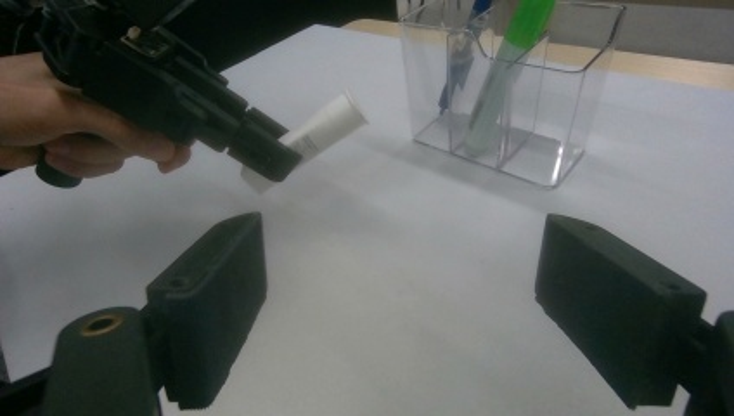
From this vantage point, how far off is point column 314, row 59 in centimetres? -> 50.2
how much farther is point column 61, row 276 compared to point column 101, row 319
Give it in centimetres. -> 21.7
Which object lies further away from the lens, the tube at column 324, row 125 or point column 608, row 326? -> tube at column 324, row 125
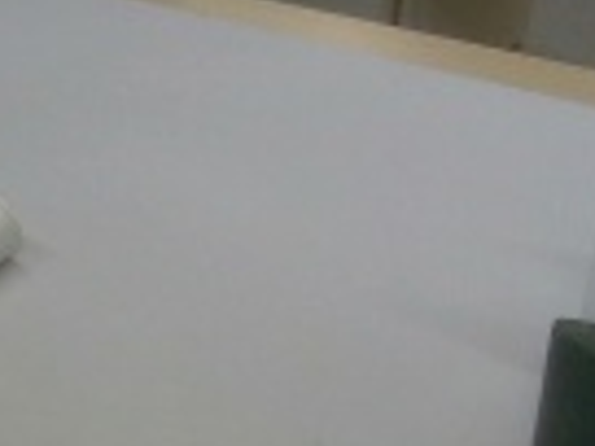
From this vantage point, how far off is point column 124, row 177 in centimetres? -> 41.0
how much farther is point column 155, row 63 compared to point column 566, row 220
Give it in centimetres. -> 12.9
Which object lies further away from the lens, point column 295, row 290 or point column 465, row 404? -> point column 295, row 290
